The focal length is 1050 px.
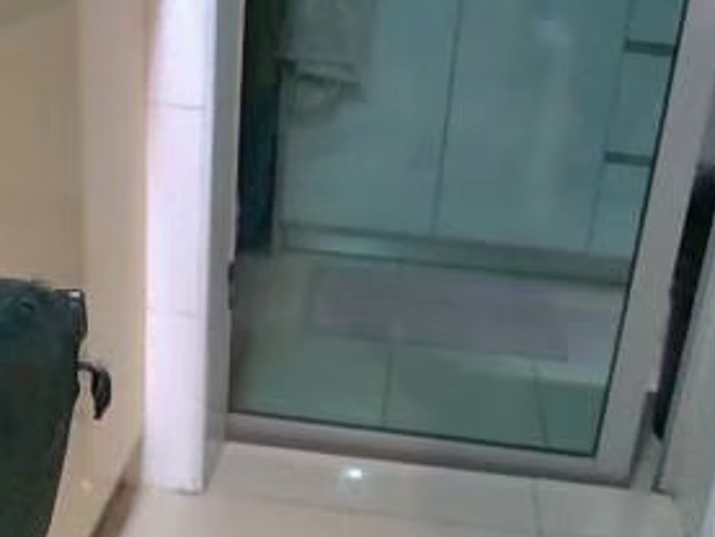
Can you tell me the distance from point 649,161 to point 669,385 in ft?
1.042

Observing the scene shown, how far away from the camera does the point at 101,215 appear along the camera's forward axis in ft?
3.447

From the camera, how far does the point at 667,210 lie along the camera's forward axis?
127.4cm

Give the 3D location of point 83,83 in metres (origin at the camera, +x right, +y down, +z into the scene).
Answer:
(-0.250, -0.169, 0.946)

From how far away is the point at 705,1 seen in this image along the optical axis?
3.861 ft

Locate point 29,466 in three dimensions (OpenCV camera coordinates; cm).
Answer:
(-2.7, 1.6, 8.7)

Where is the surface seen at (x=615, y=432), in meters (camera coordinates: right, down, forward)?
(0.345, 0.218, 1.403)

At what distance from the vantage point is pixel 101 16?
38.00 inches

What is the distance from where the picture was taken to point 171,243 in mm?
1226

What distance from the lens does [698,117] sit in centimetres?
122.8

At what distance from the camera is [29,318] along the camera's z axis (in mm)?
86

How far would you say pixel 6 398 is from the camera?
0.080 metres

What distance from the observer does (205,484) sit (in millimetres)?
1373
